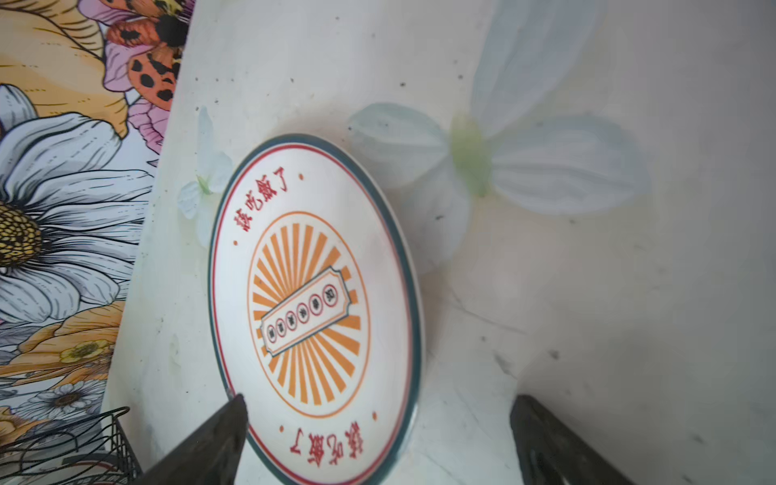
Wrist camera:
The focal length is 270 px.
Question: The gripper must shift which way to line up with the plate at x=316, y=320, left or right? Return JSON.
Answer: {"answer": "left"}

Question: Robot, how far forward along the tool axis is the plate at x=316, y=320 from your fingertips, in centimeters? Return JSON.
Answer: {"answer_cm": 5.9}

